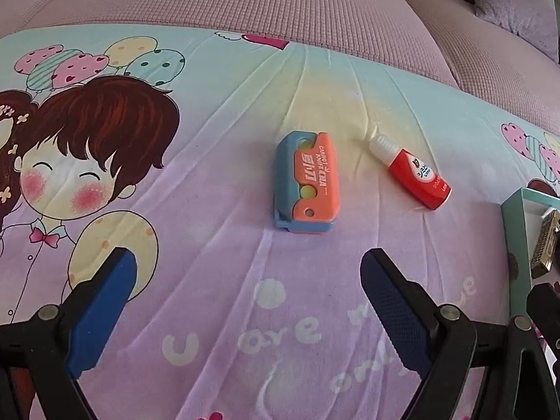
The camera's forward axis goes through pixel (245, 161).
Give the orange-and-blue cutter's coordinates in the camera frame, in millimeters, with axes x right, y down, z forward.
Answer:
(37, 18, 173)
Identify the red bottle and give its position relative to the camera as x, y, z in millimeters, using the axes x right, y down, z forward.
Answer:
(123, 3, 192)
